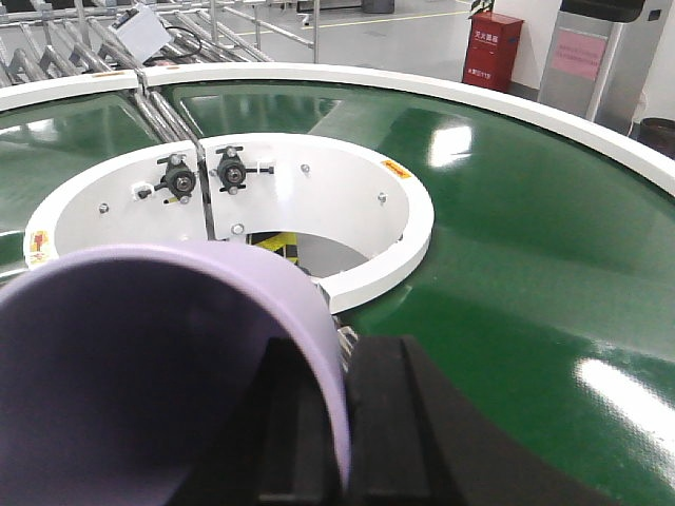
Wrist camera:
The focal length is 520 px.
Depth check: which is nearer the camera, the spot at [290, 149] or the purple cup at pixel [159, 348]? Closer: the purple cup at pixel [159, 348]
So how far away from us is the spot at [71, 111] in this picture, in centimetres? About 129.5 centimetres from the camera.
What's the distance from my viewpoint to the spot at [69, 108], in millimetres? It's roughly 1314 millimetres from the lens.
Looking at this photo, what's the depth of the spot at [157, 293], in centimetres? 15.8 centimetres, roughly.
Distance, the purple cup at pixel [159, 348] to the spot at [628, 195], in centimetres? Just about 106.0 centimetres.
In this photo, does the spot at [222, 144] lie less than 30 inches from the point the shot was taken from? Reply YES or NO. NO
